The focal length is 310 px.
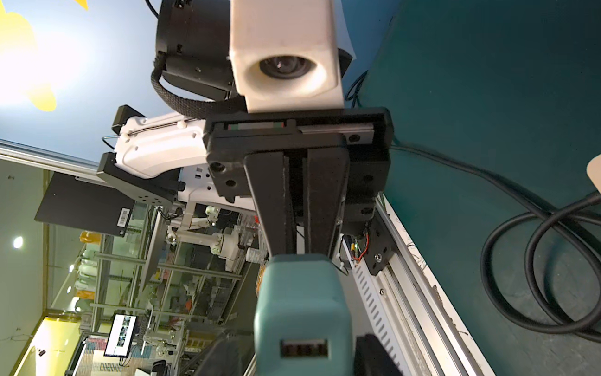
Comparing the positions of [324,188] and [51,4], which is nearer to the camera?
[324,188]

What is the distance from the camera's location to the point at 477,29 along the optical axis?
1.484ft

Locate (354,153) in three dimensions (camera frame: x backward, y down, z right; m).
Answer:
(-0.160, -0.016, 0.027)

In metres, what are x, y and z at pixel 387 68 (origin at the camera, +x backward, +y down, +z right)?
(-0.648, -0.226, 0.175)

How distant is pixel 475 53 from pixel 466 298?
0.305m

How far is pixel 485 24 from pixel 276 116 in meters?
0.429

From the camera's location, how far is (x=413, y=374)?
1.374ft

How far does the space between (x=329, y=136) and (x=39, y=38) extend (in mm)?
733

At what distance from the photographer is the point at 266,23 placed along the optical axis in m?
0.095

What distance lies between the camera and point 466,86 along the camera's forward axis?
1.465 ft

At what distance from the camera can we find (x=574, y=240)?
0.949 feet

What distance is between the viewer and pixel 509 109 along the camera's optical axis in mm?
379

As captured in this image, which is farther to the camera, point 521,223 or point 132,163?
point 132,163

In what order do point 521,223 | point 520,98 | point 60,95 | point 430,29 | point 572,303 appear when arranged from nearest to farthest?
point 572,303 → point 521,223 → point 520,98 → point 430,29 → point 60,95

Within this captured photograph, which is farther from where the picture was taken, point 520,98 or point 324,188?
point 520,98

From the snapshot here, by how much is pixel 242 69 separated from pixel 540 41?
0.402m

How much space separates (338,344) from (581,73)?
0.384 meters

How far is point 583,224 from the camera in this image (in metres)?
0.290

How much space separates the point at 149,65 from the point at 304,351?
0.711m

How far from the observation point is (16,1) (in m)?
0.553

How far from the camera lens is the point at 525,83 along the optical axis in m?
0.368

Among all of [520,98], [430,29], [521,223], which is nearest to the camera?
[521,223]

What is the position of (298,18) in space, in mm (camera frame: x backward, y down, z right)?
(-96, -48, -1)
